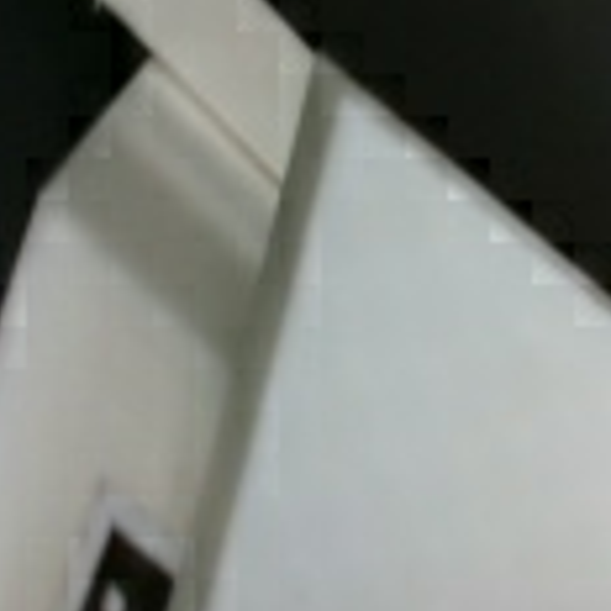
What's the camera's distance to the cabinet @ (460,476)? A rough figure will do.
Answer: 9 cm or so.
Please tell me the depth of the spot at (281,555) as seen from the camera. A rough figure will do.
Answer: It's roughly 8 cm from the lens.
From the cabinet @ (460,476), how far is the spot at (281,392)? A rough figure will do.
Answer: I'd say 2 cm.
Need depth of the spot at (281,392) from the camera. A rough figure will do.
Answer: Around 8 cm.
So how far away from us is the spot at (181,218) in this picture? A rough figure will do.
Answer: 14 cm, roughly.
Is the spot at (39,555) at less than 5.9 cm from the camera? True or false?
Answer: False
